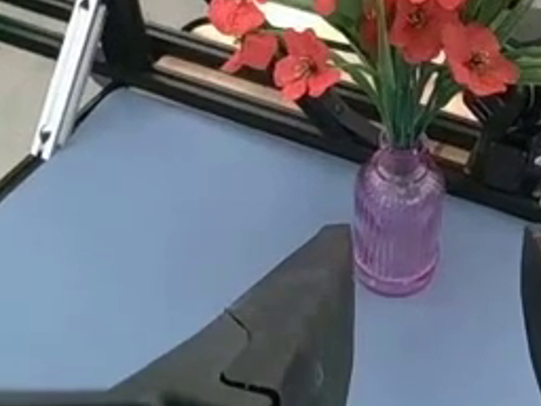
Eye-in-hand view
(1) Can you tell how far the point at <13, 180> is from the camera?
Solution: 23.6 in
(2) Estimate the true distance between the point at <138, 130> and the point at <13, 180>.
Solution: 4.2 in
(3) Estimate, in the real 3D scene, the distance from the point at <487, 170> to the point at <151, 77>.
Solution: 12.7 in
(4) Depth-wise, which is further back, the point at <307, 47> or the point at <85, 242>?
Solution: the point at <85, 242>
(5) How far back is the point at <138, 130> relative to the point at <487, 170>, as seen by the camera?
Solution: 4.4 in
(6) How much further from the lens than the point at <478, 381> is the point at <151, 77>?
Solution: 8.1 in
